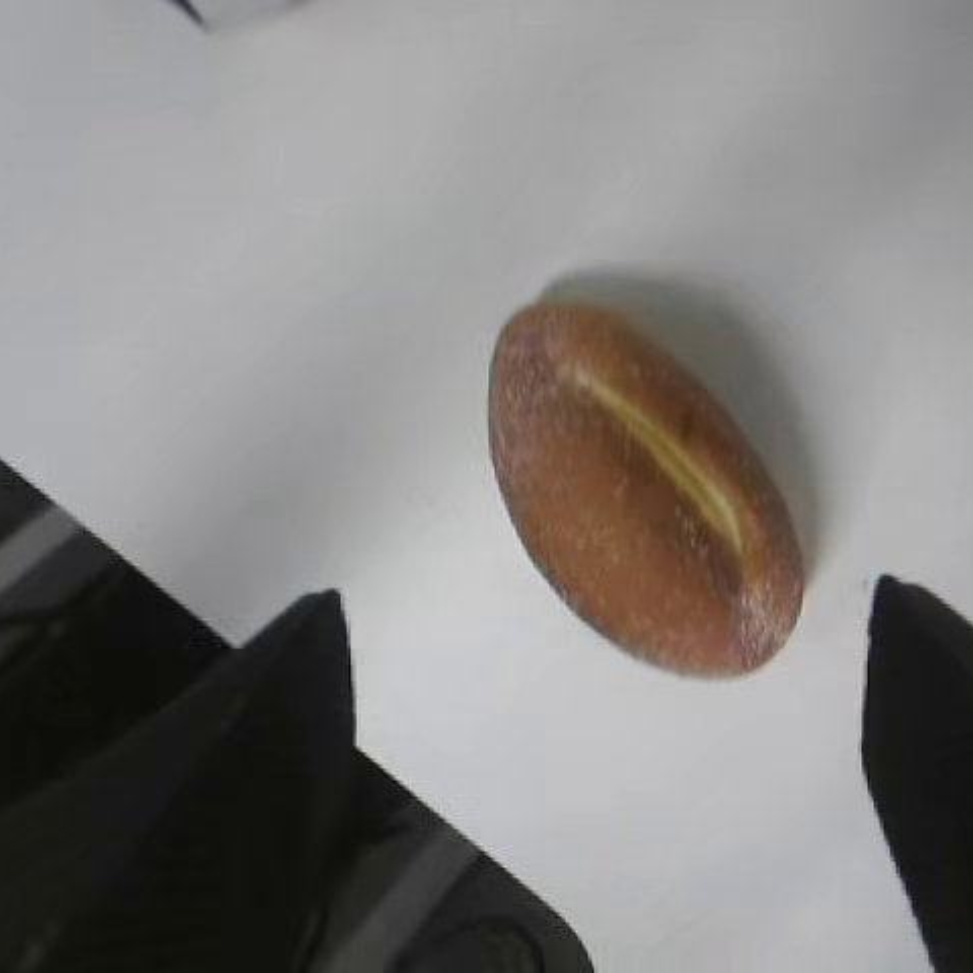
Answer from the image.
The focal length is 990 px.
- Advance the TCP 4.7 cm along its approach direction: would it remain short of the bread at (x=645, y=489)?
1. No
2. Yes
- 2
- Is the bread at (x=645, y=489) leftward or rightward of the gripper?
1. right
2. left
- 1
